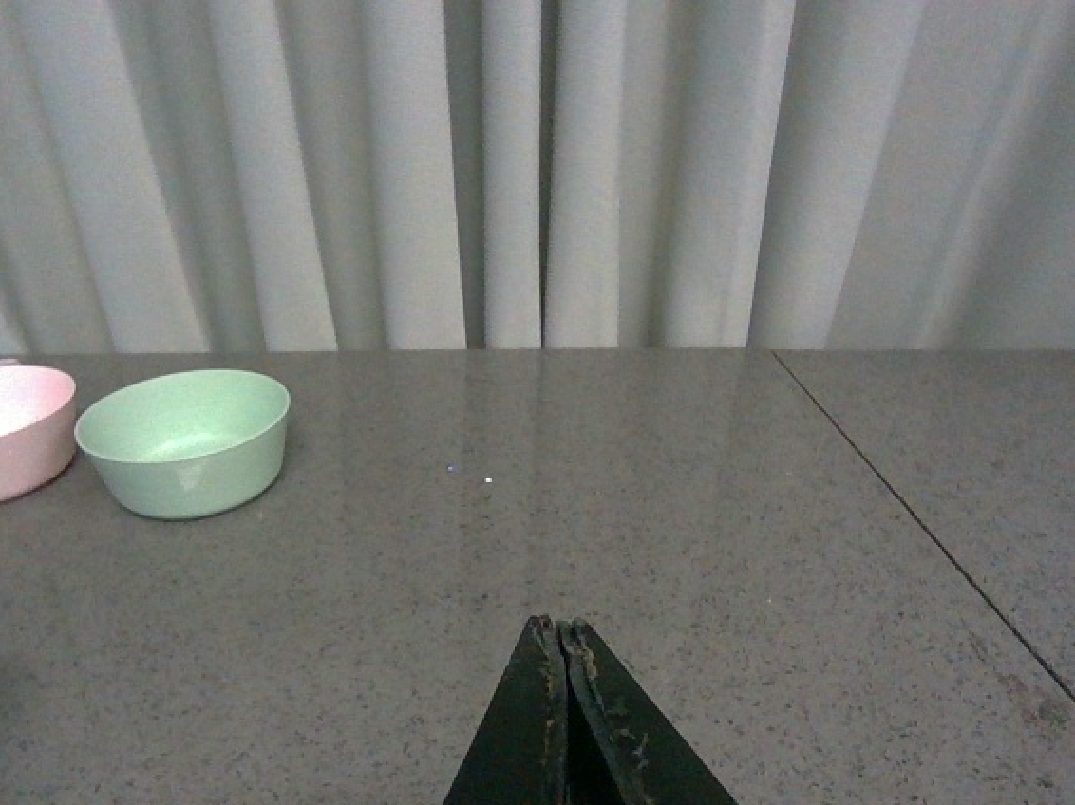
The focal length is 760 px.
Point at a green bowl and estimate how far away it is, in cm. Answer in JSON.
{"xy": [204, 428], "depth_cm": 48.8}
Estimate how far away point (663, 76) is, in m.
0.53
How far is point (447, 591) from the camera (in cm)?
35.8
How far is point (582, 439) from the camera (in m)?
0.49
